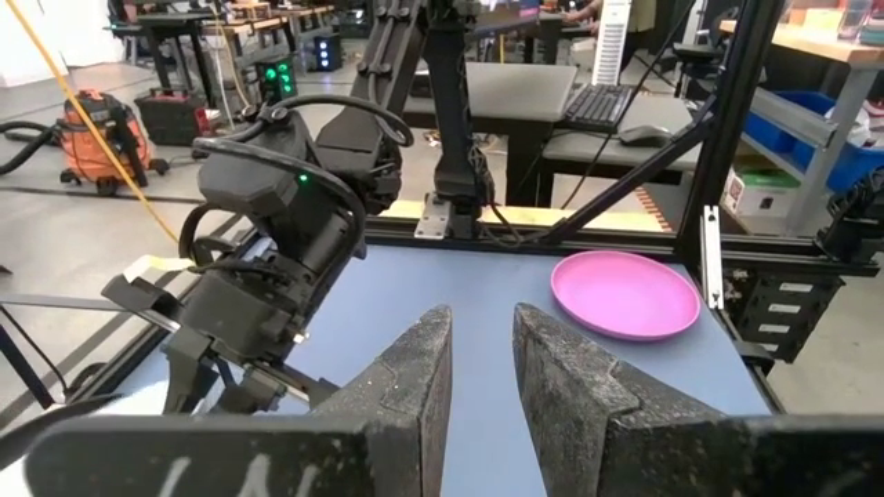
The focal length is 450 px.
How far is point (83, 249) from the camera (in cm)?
244.7
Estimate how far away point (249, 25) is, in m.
4.804
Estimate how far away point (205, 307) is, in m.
0.260
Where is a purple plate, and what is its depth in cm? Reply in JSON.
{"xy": [618, 290], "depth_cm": 65.2}
